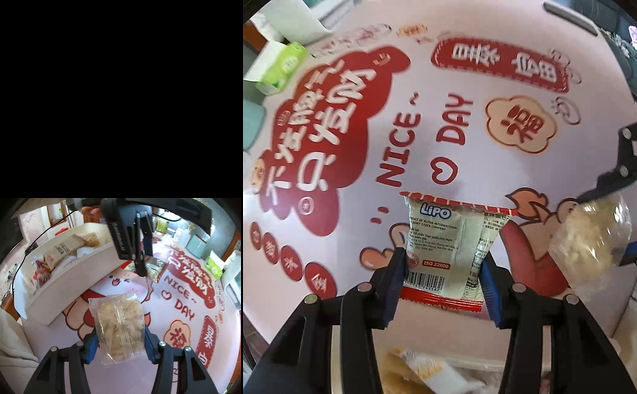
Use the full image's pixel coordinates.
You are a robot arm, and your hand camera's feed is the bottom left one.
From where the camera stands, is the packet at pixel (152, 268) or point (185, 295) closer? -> Looks like the packet at pixel (152, 268).
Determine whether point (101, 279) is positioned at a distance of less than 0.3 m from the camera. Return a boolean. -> true
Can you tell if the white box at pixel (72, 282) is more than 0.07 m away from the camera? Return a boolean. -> true
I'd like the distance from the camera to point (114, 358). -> Looks like 0.101 m.
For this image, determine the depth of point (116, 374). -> About 0.125 m.
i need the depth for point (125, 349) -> 0.097 m.
